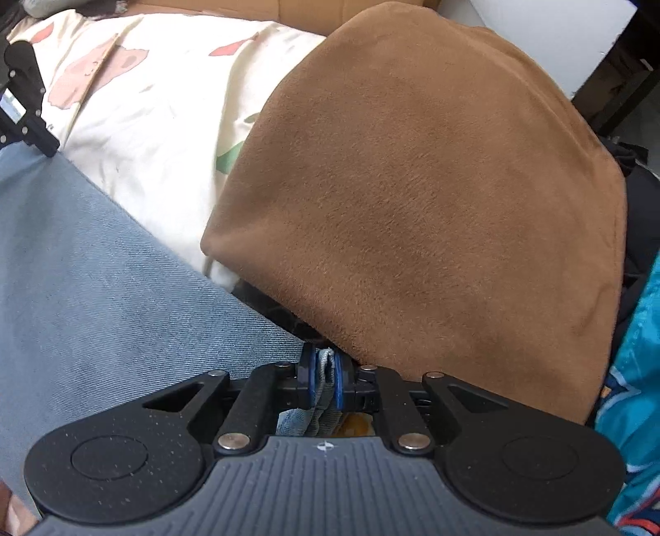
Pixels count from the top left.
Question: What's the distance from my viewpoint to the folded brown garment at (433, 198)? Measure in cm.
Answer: In this image, the depth of the folded brown garment at (433, 198) is roughly 13.5 centimetres.

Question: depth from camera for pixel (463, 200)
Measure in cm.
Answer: The camera is separated from pixel (463, 200) by 13.5 centimetres.

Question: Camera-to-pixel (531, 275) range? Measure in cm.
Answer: Pixel (531, 275) is at a depth of 13.6 centimetres.

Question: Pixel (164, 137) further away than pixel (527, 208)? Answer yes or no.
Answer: Yes.

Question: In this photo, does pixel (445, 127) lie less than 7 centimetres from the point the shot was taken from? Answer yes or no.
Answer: No.

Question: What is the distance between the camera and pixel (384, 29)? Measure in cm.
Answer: The distance between the lens and pixel (384, 29) is 14.3 centimetres.

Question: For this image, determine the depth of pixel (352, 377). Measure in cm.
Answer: Pixel (352, 377) is at a depth of 10.4 centimetres.

